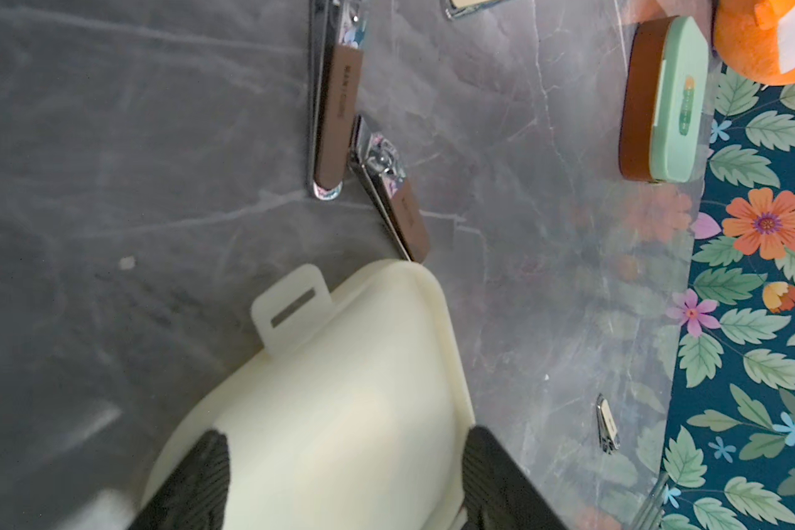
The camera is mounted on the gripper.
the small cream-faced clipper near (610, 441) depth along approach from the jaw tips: 17 cm
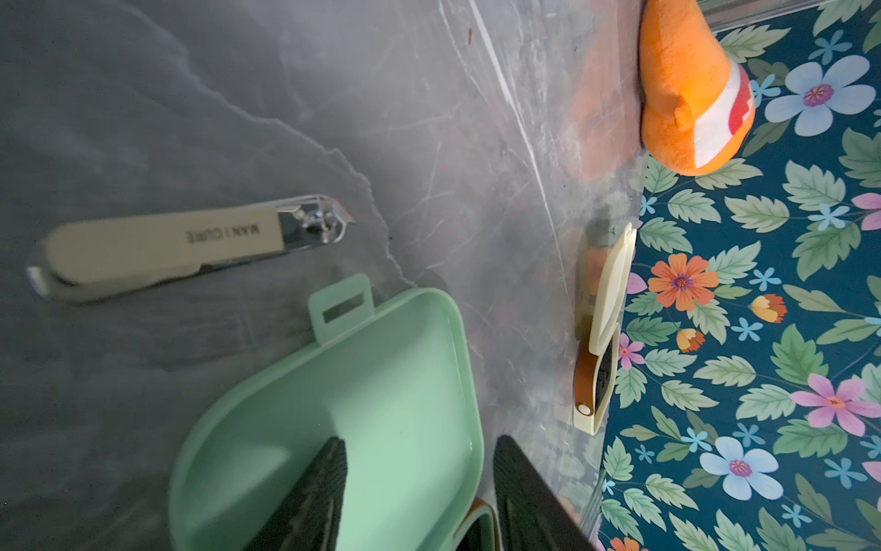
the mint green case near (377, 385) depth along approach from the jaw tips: 2 cm
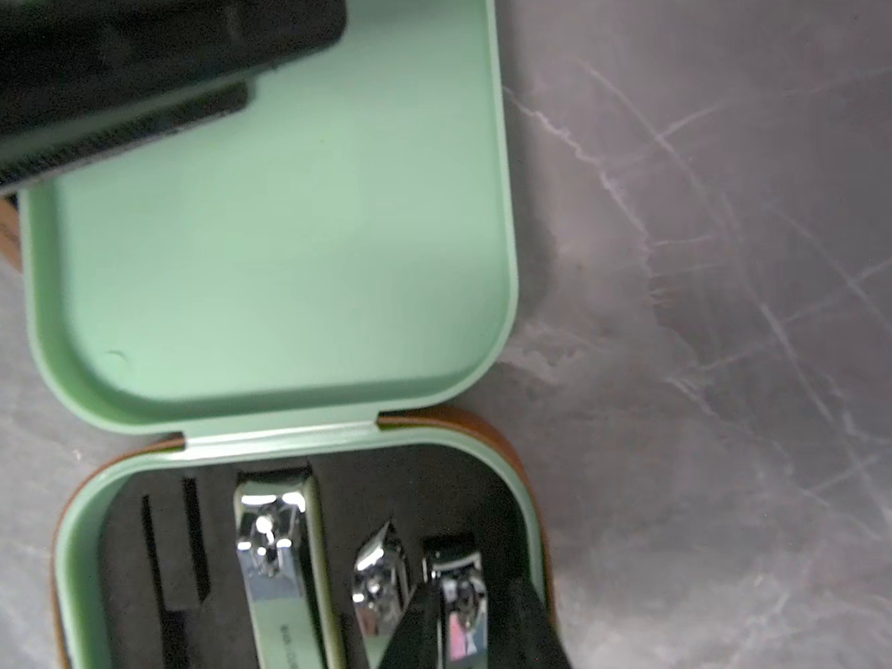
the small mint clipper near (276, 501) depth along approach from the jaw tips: 1 cm
